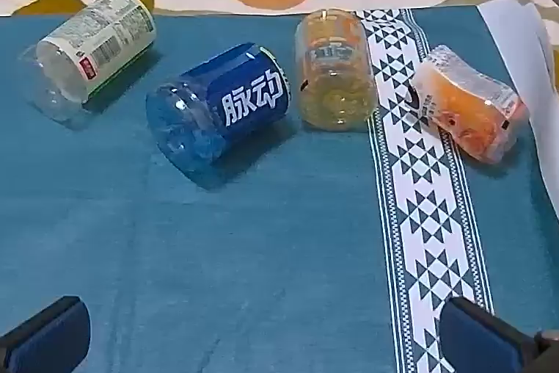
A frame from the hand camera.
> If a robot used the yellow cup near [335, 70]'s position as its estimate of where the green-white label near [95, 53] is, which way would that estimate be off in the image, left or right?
right
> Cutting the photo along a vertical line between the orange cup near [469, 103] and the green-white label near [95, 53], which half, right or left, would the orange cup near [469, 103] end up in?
right
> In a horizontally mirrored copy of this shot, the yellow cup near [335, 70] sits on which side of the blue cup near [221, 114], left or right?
left
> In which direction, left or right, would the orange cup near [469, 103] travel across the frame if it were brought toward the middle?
left
